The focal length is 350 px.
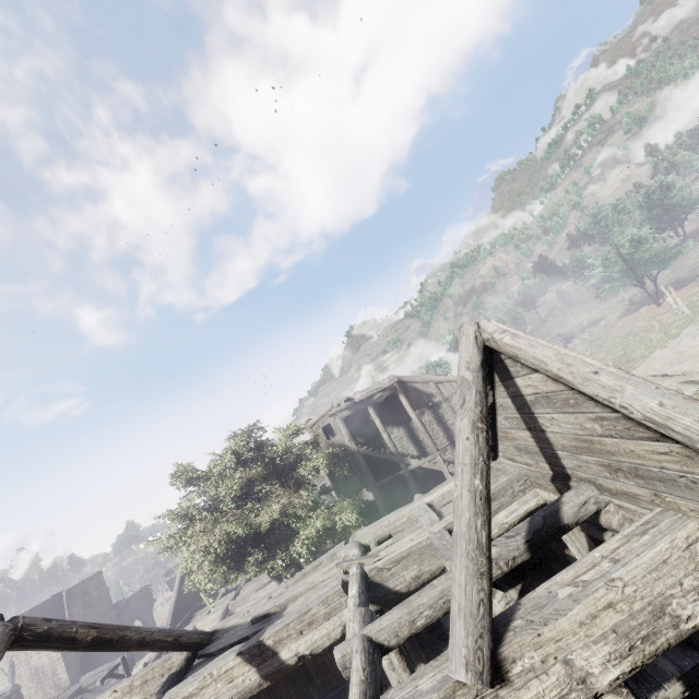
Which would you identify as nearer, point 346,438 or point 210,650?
point 210,650

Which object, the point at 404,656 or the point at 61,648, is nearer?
the point at 61,648

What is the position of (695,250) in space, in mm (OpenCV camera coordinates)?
(53100, -15183, 53688)

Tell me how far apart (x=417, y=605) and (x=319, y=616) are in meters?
3.12

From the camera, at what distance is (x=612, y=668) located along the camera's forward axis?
11.5 feet

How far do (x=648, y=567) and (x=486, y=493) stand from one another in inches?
67.4

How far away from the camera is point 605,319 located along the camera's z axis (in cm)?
5600

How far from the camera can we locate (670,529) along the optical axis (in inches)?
154

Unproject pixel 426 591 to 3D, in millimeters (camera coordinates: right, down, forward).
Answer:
(1181, 3710, 5359)

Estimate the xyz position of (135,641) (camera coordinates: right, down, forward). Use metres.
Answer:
(-4.48, 6.13, 7.33)

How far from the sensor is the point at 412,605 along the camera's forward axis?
5.31 m

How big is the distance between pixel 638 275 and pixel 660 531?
5125 cm

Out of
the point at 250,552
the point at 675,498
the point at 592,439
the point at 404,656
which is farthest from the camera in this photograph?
the point at 250,552

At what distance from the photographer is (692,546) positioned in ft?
12.5

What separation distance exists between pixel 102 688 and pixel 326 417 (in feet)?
85.0

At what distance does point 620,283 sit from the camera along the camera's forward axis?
144 ft

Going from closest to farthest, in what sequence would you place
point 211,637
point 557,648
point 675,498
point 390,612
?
1. point 557,648
2. point 675,498
3. point 390,612
4. point 211,637

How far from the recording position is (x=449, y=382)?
84.6 ft

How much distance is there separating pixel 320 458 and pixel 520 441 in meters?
12.0

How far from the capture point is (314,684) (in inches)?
368

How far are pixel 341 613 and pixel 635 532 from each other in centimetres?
582

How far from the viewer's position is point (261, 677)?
7.02 m
